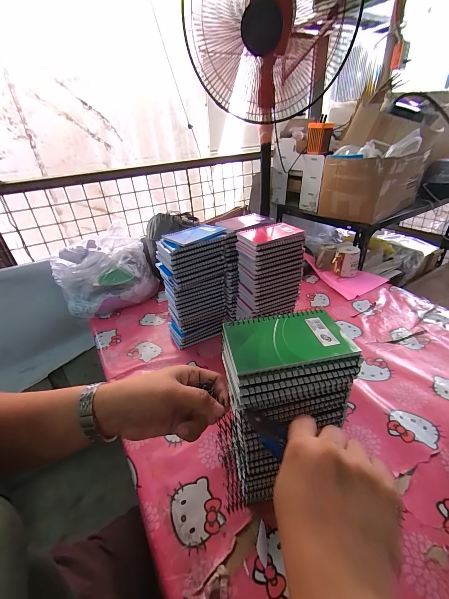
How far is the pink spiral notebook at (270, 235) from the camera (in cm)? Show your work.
Edges: (237, 238), (303, 230)
Real size ≈ 15.2 cm
Size in the image = √((303 − 237)² + (238 − 230)²) = 66 px
Focal length ≈ 270 px
Distance from the camera = focal length × real size ÷ size in the image = 270 × 15.2 ÷ 66 = 62.2 cm
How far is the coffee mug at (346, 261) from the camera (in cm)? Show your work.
Edges: (346, 243), (346, 278)
Real size ≈ 12.5 cm
Size in the image = 278 − 243 = 35 px
Distance from the camera = focal length × real size ÷ size in the image = 270 × 12.5 ÷ 35 = 96.4 cm
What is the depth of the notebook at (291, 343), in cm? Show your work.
Edges: (223, 356), (346, 335)
Real size ≈ 14.1 cm
Size in the image = √((346 − 223)² + (356 − 335)²) = 125 px
Distance from the camera = focal length × real size ÷ size in the image = 270 × 14.1 ÷ 125 = 30.5 cm
